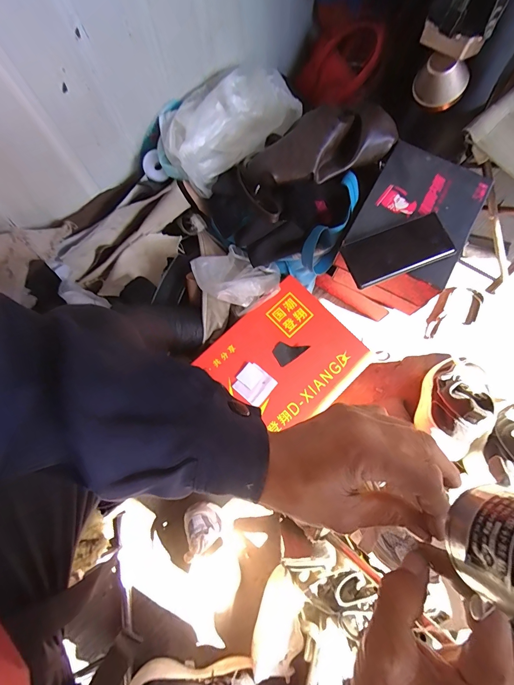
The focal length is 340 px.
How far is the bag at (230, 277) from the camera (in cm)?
62.3
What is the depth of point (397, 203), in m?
0.546
